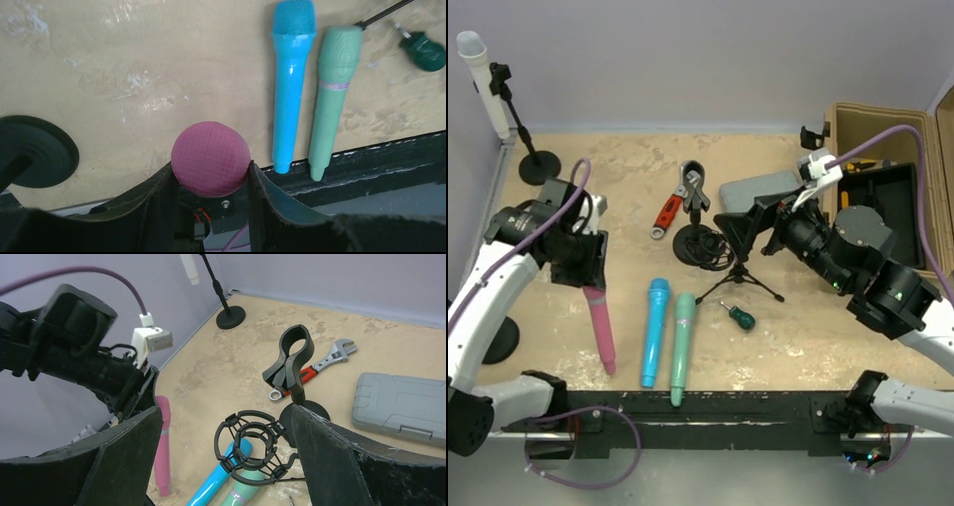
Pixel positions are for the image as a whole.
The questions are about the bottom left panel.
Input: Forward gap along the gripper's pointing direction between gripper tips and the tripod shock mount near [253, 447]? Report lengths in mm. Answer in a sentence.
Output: Only counting the approach direction, the tripod shock mount near [253, 447] is forward of the fingertip plane by 167 millimetres.
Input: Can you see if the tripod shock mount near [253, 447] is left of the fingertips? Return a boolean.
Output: False
